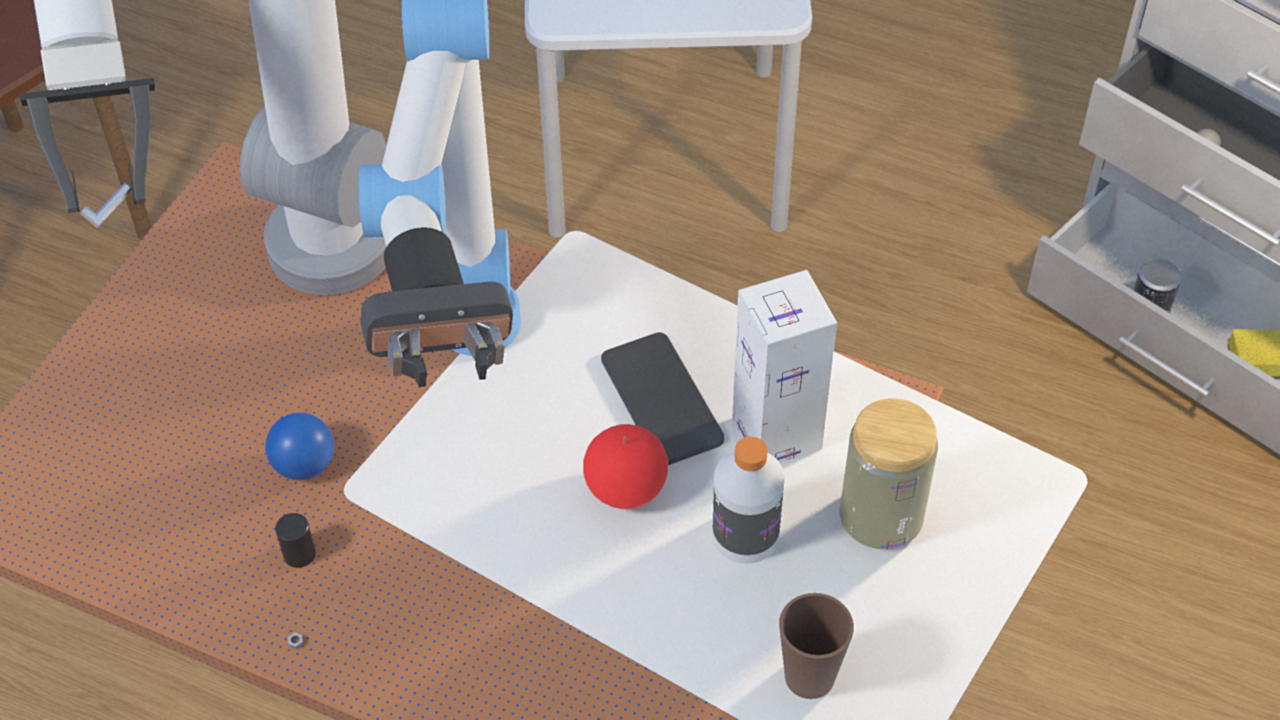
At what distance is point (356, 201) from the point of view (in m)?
1.937

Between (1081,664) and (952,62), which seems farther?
(952,62)

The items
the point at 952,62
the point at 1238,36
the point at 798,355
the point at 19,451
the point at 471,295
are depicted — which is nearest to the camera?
the point at 471,295

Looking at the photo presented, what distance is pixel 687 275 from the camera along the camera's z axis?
3.169 meters

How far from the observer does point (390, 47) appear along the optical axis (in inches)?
138.51

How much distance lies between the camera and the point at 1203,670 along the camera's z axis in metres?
2.704

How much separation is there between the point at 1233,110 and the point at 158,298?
1732 mm

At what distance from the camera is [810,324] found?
1.724 m

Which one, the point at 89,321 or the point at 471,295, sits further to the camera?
the point at 89,321

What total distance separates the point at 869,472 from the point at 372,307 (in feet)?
1.557

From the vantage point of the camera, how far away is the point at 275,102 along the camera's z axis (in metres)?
1.847

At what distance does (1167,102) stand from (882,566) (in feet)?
4.697

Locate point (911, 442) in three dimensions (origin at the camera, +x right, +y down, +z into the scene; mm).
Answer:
(246, 75, 1711)

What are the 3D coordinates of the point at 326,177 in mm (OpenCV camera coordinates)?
(-314, -183, 1890)

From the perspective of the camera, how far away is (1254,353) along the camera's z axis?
2982 mm

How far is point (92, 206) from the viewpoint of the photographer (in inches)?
129.02

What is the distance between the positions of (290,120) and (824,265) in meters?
1.479
